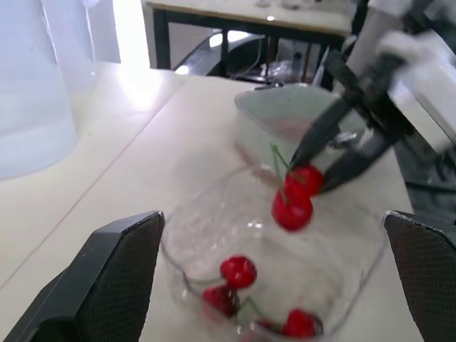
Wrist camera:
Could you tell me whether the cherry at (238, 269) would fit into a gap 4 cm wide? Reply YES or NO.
YES

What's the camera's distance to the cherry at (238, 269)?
28.1 cm

